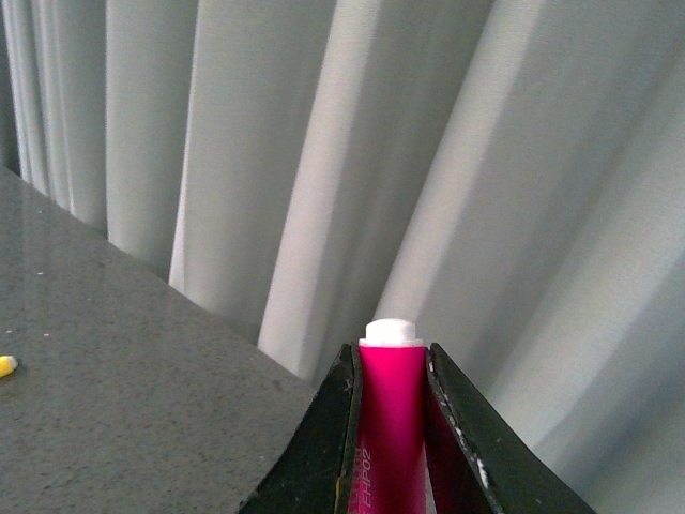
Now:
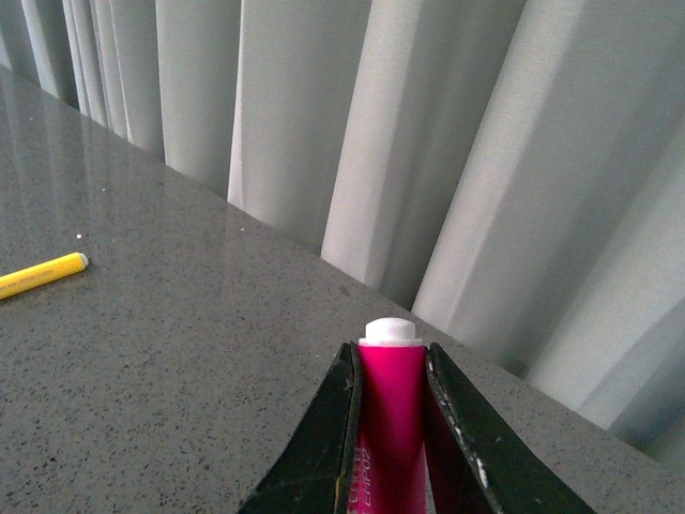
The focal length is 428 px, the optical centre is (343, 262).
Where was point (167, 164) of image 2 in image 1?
[109, 241]
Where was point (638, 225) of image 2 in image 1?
[529, 348]
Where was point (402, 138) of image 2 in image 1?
[331, 253]
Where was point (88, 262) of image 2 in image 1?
[16, 364]
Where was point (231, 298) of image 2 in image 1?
[164, 399]
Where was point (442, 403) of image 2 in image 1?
on the gripper
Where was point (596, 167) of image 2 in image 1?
[496, 293]
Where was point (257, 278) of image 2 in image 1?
[192, 375]
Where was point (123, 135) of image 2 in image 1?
[66, 207]
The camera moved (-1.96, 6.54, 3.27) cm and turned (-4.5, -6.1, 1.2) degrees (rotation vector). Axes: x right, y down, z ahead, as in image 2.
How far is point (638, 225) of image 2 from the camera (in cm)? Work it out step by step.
Same point in image 1: (529, 348)
Lens distortion: small
With the camera's turn undone = (529, 348) rotated by (4.5, 6.1, -1.2) degrees = (585, 313)
Shift in y = 313 - 225 = 88 px
Pixels from centre = 313 - 262 = 51 px
Depth = (focal length * move down - pixels from centre * move ahead) / shift = (428 * 6.54 - 51 * 3.27) / 88 = (2799.12 - 166.77) / 88 = 2632.35 / 88 = 29.9 cm
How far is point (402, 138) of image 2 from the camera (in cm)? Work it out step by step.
Same point in image 1: (331, 253)
Lens distortion: small
With the camera's turn undone = (331, 253) rotated by (4.5, 6.1, -1.2) degrees = (376, 219)
Shift in y = 219 - 138 = 81 px
Pixels from centre = 219 - 262 = -43 px
Depth = (focal length * move down - pixels from centre * move ahead) / shift = (428 * 6.54 - (-43) * 3.27) / 81 = (2799.12 - (-140.61)) / 81 = 2939.73 / 81 = 36.3 cm
